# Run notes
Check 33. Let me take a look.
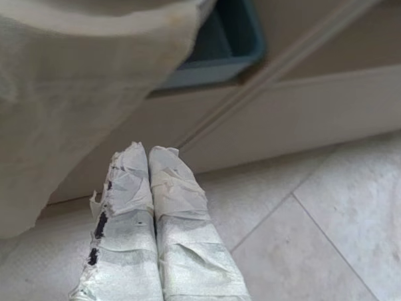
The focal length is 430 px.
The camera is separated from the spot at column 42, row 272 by 640 millimeters.
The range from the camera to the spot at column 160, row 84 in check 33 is 331 millimeters.
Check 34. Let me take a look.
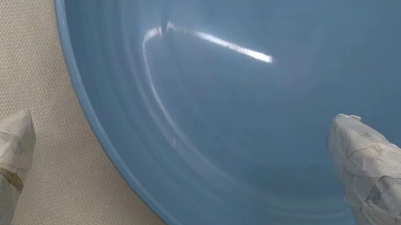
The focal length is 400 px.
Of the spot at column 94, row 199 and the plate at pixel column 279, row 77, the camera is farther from the plate at pixel column 279, row 77.
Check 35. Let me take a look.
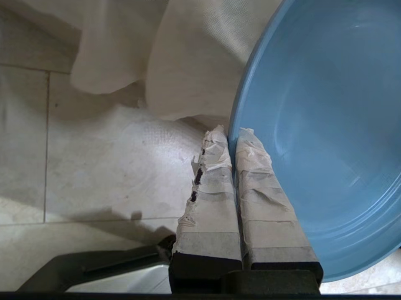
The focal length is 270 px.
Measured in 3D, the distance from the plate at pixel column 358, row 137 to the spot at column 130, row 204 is 576 millimeters.
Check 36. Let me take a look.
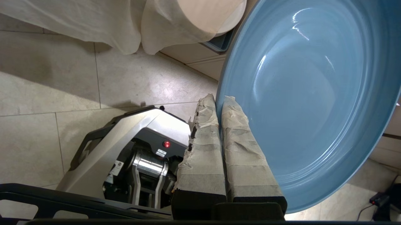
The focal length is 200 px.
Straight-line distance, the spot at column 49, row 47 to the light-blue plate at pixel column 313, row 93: 1021 millimeters.
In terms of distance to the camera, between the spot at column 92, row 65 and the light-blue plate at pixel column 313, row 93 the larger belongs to the spot at column 92, row 65.
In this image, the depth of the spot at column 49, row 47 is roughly 843 millimeters.
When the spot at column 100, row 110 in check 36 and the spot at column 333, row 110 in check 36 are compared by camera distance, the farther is the spot at column 100, row 110 in check 36.
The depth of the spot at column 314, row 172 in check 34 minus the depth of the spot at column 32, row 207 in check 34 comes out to 37 millimeters.
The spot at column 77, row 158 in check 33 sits 394 millimeters from the camera.
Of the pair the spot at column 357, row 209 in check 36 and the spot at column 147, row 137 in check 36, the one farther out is the spot at column 357, row 209 in check 36.
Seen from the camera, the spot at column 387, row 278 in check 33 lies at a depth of 958 millimeters.
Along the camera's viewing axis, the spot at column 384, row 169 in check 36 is 2338 millimeters out.
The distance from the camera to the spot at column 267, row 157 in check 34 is 152 millimeters.
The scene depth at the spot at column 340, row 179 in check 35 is 179 millimeters.
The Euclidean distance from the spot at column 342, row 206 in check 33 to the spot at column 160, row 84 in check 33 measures 729 millimeters.
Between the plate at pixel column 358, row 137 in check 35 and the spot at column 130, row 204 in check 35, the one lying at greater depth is the spot at column 130, row 204 in check 35.
